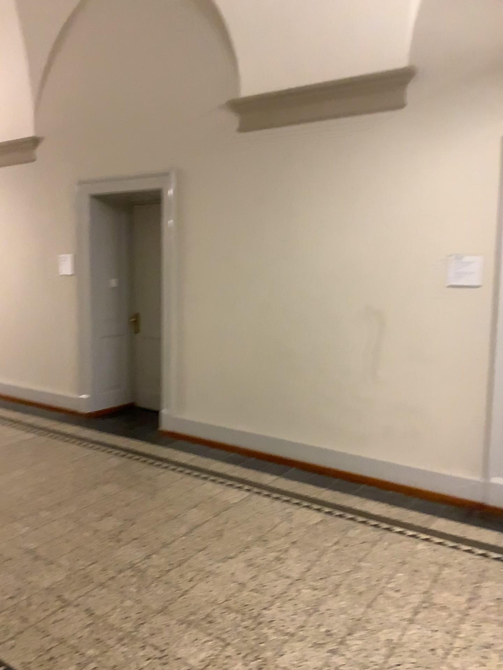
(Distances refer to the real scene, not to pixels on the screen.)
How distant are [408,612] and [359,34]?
12.3 feet

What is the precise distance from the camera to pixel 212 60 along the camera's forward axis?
192 inches

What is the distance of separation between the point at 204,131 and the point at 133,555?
11.7 feet

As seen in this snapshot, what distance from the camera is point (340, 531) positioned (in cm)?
336

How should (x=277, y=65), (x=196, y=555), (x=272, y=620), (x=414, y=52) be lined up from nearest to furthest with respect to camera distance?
(x=272, y=620)
(x=196, y=555)
(x=414, y=52)
(x=277, y=65)

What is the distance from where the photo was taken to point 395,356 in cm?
410

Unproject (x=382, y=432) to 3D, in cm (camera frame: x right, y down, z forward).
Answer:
(100, 79, 421)

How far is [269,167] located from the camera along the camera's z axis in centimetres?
460

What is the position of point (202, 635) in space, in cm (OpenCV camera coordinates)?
(-21, 134, 241)

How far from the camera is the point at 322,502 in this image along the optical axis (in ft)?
12.4

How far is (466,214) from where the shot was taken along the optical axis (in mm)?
3740

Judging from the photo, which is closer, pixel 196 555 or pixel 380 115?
pixel 196 555

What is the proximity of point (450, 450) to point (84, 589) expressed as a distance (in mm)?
2569

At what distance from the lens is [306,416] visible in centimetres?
457

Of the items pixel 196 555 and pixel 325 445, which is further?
pixel 325 445

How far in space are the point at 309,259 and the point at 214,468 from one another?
1.83 metres

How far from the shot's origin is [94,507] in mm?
3637

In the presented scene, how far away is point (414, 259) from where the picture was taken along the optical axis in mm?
3973

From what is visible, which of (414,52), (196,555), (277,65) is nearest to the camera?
(196,555)

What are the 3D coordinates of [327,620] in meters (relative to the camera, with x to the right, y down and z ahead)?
(0.35, 1.33, 2.53)

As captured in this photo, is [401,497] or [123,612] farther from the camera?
[401,497]

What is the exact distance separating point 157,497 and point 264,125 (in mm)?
3035

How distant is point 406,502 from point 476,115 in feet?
8.64
